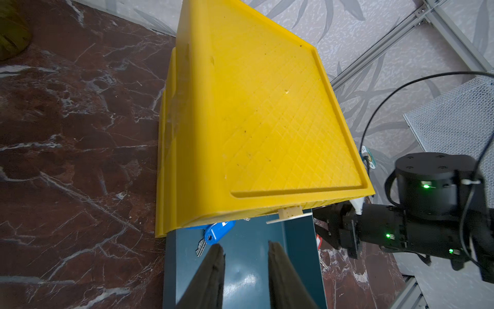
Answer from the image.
lateral and vertical end effector move to the yellow plastic drawer located at (258, 149): Right by 0.01 m, then up by 0.04 m
fingertips to the yellow plastic drawer located at (258, 149) along approach axis: 0.05 m
